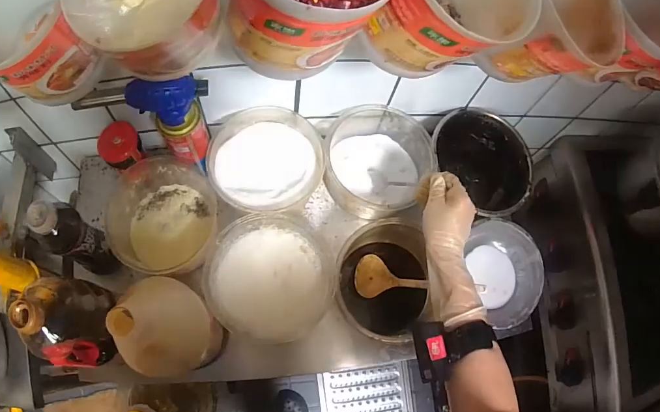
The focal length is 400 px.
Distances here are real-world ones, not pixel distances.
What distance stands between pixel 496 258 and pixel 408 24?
49.7cm

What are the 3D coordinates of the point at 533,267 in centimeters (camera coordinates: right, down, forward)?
(35.8, 11.0, 63.8)

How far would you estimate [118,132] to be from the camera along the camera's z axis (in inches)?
20.61

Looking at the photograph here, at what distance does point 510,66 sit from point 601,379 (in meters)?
0.747

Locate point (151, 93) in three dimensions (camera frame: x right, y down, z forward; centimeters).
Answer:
(-21.8, -13.6, 44.1)

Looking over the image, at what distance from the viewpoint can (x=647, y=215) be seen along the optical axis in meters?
0.642

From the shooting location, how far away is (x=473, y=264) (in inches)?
25.81

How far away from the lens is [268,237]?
58.9cm

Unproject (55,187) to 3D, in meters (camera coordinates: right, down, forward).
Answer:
(-0.610, -0.040, 0.738)

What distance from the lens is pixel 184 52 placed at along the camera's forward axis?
0.287 metres

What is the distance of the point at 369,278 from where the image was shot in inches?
24.90

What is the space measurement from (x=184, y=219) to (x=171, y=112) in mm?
209

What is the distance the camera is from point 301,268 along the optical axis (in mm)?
592

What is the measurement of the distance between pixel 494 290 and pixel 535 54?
452 mm

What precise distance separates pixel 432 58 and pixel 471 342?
0.998 ft

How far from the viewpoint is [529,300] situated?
24.32 inches

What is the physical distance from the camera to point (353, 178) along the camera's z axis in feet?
2.175
